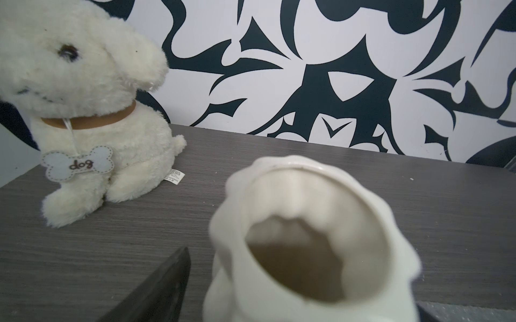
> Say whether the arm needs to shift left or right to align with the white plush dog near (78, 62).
left
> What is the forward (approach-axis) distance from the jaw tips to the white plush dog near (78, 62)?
113 millimetres
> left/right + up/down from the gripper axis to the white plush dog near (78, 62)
left 159 millimetres; up 86 millimetres
